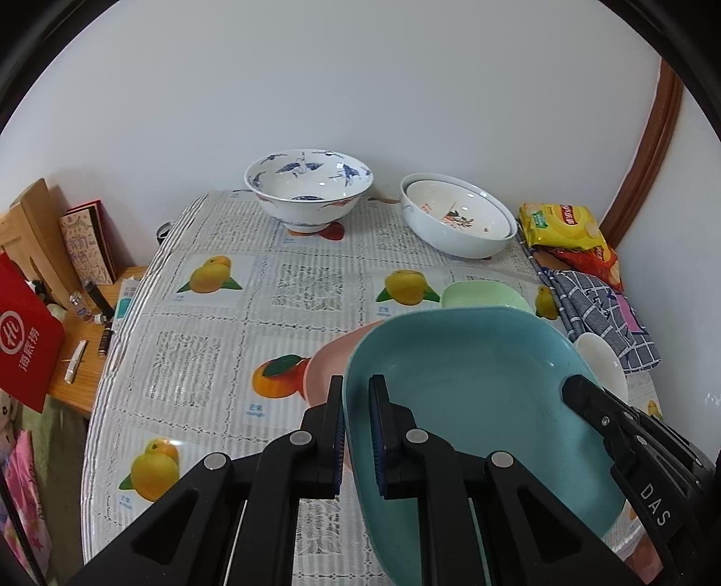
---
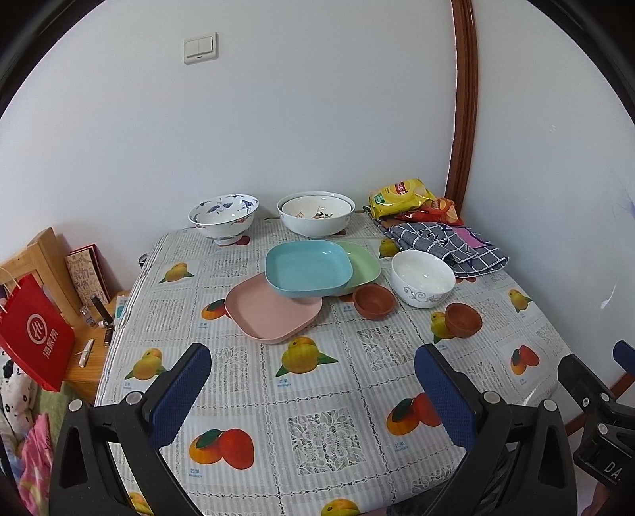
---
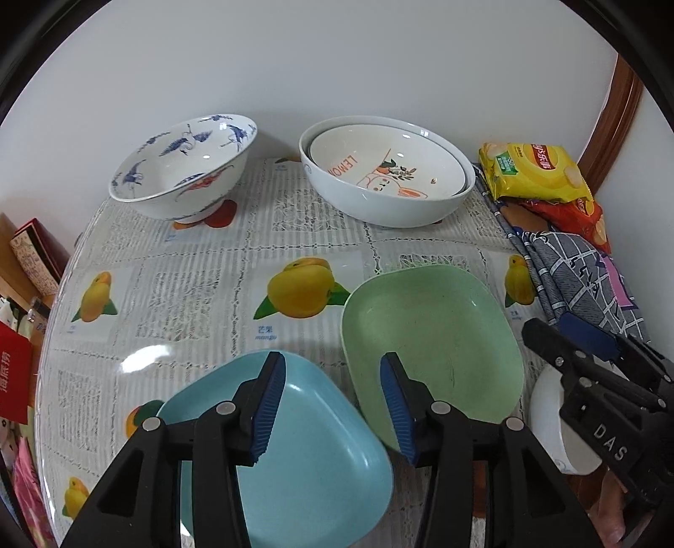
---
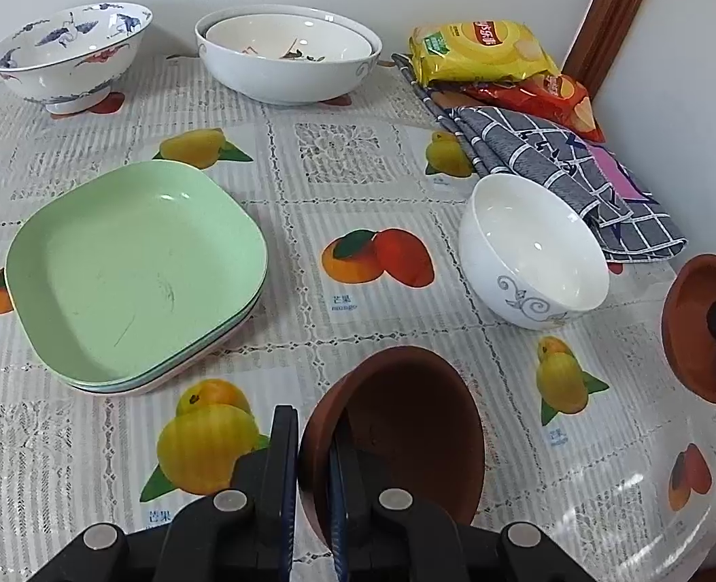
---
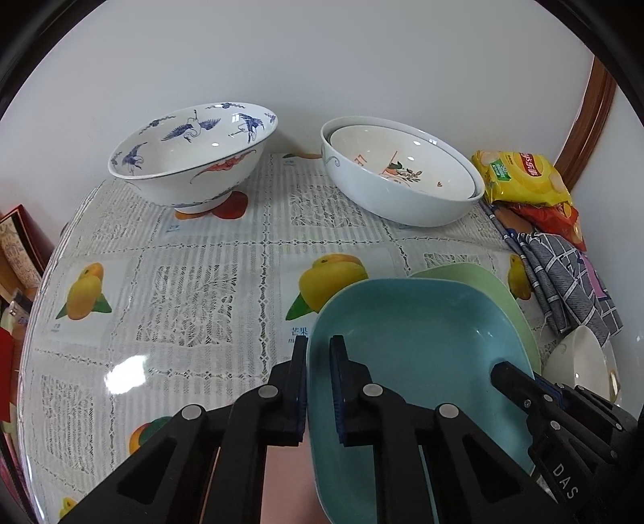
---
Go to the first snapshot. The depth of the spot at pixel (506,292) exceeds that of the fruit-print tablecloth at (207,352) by 8 cm.
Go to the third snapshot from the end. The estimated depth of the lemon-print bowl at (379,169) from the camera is 31 cm.
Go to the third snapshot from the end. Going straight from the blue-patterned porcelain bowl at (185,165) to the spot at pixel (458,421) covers 38 cm.
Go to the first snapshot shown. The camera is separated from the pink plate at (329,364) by 25 cm.
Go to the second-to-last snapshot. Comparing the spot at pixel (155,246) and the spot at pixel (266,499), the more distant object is the spot at pixel (155,246).
